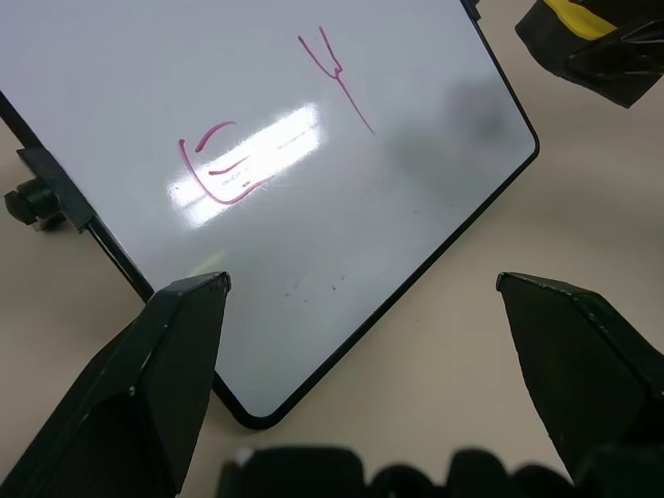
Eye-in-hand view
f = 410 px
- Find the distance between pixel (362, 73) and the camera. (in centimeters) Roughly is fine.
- 22cm
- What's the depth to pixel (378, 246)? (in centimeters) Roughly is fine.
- 21cm
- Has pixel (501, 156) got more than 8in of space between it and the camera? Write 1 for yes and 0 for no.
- 1
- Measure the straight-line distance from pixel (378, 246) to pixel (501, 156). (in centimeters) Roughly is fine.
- 13cm
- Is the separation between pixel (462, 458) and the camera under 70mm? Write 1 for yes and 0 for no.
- 1
